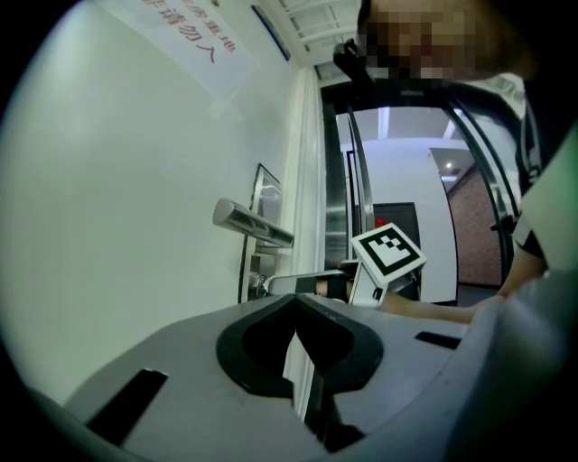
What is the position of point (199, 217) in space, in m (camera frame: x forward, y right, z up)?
(0.135, -0.101, 0.014)

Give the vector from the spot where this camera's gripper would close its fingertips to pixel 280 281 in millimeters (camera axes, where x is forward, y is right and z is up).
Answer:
(63, -20, -14)

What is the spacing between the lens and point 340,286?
0.458 ft

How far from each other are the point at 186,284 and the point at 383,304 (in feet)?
0.65

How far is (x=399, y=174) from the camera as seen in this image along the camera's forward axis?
2.21m

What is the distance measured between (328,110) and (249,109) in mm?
944

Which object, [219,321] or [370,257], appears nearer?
[219,321]

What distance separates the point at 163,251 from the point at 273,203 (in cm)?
18.9

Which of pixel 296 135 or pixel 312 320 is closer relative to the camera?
pixel 312 320

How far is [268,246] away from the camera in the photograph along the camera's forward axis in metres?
0.23

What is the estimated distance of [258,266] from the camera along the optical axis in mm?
202

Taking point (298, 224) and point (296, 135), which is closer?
point (298, 224)

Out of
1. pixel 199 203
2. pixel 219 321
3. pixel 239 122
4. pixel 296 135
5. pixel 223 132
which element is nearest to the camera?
pixel 219 321

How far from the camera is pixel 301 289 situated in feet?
0.50

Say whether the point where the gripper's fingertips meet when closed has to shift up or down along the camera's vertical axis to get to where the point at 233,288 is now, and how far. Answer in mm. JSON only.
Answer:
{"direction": "down", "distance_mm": 26}

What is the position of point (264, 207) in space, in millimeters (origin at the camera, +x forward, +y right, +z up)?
(229, -44, 40)

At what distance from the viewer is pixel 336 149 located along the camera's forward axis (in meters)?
0.71

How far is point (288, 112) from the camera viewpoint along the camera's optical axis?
0.33 metres

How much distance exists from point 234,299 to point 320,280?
120mm

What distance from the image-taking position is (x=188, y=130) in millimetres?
113

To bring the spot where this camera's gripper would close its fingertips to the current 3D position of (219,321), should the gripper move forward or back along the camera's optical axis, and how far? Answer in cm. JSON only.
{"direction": "back", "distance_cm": 4.7}

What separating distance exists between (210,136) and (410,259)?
27.0 cm

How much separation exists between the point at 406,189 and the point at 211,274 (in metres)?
3.20

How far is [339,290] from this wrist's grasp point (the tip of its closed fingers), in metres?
0.06

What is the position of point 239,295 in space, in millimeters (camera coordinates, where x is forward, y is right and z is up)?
(178, -71, -93)

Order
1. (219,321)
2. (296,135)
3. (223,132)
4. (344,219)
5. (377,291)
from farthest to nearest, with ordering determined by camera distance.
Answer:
1. (344,219)
2. (296,135)
3. (223,132)
4. (377,291)
5. (219,321)

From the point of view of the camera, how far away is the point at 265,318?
0.07m
